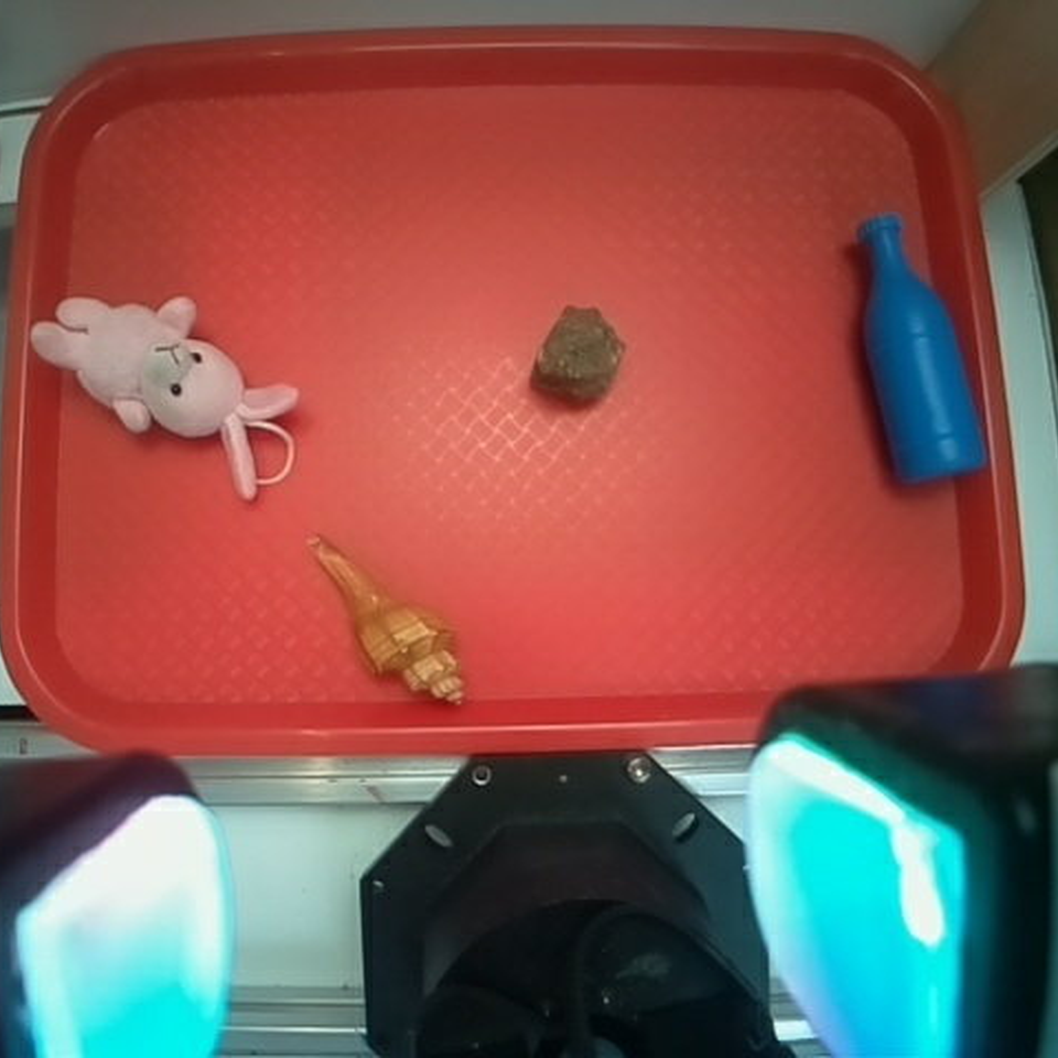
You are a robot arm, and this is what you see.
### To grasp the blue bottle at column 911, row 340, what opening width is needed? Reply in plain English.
I'd put it at 3.3 centimeters.

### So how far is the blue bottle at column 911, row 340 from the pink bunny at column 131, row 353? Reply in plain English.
Approximately 30.3 centimeters.

